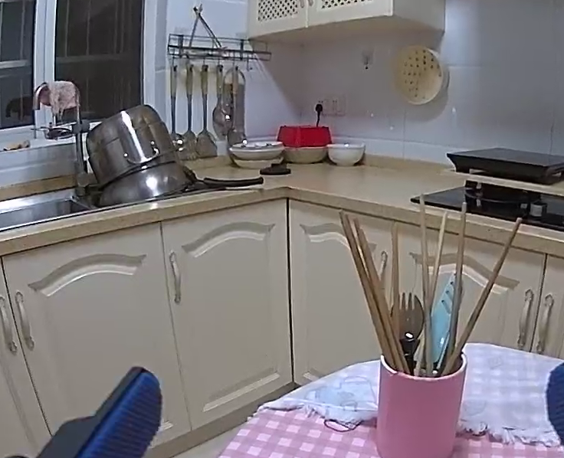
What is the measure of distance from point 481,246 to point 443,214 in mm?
131

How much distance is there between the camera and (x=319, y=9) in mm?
1580

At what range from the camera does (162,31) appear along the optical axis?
66.49 inches

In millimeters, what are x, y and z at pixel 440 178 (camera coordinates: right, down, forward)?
(540, -177, 1551)

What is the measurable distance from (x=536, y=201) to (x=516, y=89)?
0.571 metres

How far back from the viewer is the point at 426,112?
167.9cm

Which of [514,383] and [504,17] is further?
[504,17]

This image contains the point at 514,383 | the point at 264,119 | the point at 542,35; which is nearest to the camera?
the point at 514,383

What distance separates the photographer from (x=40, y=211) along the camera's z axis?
4.325 ft

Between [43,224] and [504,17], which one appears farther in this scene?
[504,17]

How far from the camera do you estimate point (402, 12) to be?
1.373 metres

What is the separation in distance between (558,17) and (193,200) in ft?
4.121

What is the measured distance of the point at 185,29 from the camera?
173.2cm

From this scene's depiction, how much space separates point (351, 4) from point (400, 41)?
0.325 meters

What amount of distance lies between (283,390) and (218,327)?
42.4cm

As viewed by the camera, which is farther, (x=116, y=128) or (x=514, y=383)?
(x=116, y=128)

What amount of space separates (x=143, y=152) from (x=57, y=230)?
1.456ft

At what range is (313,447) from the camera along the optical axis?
0.448 metres

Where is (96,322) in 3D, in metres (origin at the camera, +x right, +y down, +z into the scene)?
(-0.477, 0.233, 1.122)

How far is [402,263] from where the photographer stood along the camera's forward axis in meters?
1.175

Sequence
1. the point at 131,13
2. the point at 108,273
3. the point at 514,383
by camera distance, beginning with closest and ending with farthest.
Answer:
the point at 514,383 → the point at 108,273 → the point at 131,13

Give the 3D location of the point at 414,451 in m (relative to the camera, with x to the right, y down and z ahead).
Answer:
(0.119, 0.211, 0.398)

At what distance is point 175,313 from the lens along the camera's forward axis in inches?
50.22
